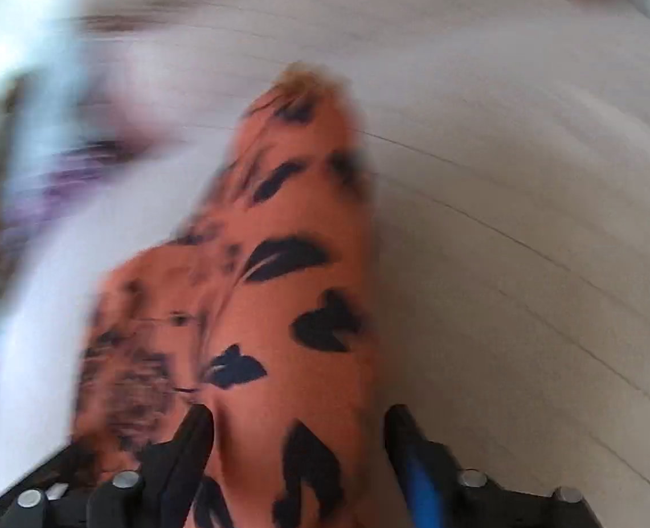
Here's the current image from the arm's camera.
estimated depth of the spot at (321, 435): 9 cm
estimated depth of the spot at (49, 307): 32 cm
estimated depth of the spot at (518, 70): 20 cm
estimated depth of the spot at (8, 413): 27 cm
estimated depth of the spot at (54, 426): 21 cm
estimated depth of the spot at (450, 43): 25 cm
